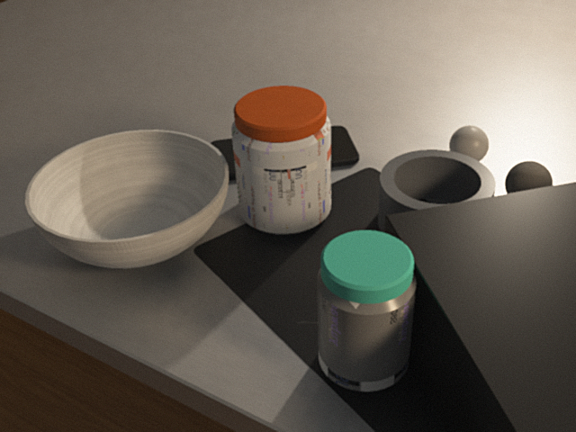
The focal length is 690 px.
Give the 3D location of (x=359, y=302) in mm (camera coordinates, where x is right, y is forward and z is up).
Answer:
(45, 434, -54)

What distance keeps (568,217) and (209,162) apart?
320mm

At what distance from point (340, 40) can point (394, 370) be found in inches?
24.47

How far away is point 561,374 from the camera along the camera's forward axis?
1.254ft

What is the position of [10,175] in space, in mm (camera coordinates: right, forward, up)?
(-293, 734, 42)

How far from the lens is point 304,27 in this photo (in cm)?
103.2

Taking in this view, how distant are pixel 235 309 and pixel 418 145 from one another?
0.30 meters

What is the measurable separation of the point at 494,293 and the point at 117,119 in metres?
0.54

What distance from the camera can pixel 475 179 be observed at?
2.042 ft

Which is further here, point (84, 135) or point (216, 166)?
point (84, 135)

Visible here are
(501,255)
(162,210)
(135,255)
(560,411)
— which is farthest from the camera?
(162,210)

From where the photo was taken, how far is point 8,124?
2.708ft

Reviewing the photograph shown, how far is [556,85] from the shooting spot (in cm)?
85.1

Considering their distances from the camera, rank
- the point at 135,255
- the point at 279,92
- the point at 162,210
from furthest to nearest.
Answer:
the point at 162,210, the point at 279,92, the point at 135,255

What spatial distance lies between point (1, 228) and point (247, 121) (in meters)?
0.27

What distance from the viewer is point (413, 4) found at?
1092 millimetres

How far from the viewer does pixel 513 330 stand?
410 mm

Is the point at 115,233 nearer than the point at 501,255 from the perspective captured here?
No

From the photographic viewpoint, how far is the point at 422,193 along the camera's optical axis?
666mm

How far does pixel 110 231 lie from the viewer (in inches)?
25.24

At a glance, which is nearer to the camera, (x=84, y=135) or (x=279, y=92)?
(x=279, y=92)

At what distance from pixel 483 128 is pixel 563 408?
46.1 cm

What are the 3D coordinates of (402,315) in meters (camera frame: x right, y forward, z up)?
(0.074, 0.447, -0.064)
